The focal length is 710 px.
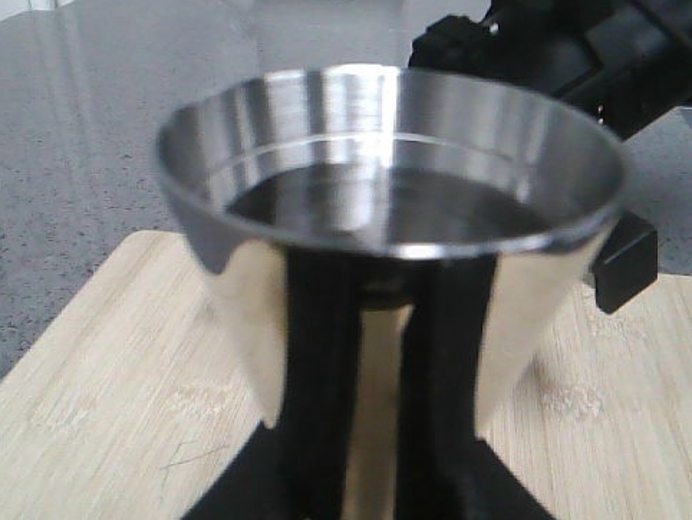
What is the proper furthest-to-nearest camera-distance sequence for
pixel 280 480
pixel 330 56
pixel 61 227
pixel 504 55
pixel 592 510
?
1. pixel 330 56
2. pixel 61 227
3. pixel 504 55
4. pixel 592 510
5. pixel 280 480

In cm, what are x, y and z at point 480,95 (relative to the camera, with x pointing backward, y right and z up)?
(-9.8, 1.9, 2.3)

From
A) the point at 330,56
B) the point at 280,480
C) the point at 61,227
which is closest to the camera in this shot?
the point at 280,480

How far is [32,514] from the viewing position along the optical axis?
0.649 feet

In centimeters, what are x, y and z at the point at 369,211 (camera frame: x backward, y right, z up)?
(-9.7, 0.3, 0.7)

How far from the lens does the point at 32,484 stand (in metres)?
0.206

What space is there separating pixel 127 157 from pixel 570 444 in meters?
0.329

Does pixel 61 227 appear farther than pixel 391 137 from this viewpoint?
Yes

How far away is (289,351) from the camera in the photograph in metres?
0.066

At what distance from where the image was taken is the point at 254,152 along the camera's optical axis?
9.3 cm

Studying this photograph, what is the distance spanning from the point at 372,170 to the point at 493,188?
17 millimetres

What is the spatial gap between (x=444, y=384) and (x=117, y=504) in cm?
16.1

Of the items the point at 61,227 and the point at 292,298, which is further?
the point at 61,227

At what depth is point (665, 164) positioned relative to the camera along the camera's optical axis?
43.6cm

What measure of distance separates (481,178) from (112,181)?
1.159 feet

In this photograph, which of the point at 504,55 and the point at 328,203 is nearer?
the point at 328,203

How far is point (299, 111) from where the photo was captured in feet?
0.314

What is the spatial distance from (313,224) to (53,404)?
173mm

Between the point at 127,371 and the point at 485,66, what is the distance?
15.9cm

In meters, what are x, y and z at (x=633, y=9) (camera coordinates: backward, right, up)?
(-0.240, 0.099, 0.086)

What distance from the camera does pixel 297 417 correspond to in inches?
2.89

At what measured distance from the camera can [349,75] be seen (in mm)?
96

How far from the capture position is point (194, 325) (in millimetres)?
269
